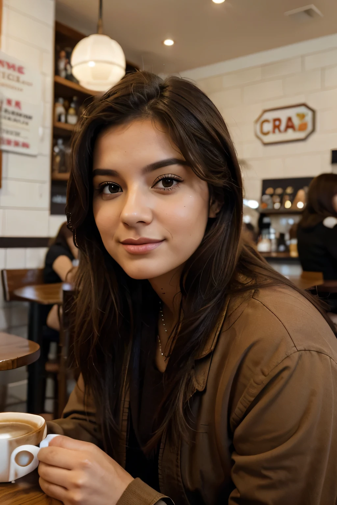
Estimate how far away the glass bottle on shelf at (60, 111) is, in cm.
375.4
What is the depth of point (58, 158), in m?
3.691
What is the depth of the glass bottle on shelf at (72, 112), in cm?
387.1
